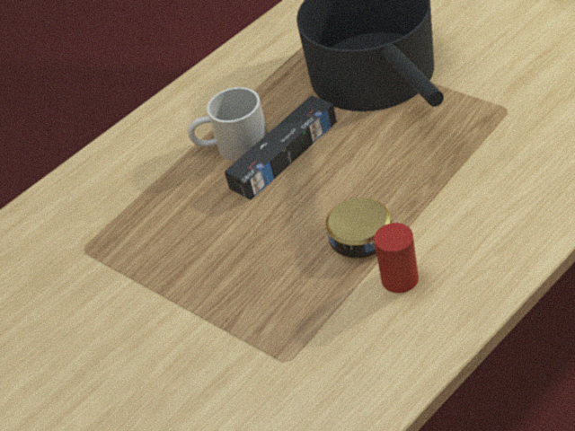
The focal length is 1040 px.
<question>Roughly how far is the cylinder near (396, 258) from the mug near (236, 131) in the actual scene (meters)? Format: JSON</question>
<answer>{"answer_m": 0.35}</answer>
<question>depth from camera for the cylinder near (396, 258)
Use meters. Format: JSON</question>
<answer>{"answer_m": 1.25}</answer>
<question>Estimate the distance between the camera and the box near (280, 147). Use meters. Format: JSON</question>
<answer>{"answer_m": 1.47}</answer>
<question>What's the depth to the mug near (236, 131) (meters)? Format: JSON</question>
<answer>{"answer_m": 1.48}</answer>
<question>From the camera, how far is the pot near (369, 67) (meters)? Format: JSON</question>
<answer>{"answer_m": 1.49}</answer>
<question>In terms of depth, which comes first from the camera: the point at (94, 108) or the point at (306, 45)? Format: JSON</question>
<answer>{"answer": "point at (306, 45)"}</answer>
